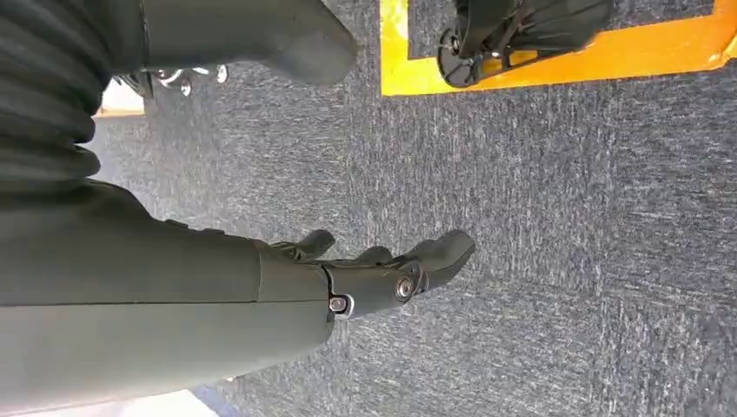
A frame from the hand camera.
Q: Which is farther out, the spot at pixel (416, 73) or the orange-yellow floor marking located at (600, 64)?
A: spot at pixel (416, 73)
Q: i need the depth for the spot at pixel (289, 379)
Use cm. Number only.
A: 113.6
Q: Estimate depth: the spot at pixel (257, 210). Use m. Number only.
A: 1.076
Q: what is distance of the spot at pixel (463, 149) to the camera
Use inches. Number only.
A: 25.6
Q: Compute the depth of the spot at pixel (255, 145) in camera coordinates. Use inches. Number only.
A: 40.5
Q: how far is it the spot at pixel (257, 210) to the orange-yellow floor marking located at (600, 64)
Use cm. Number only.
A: 87.4
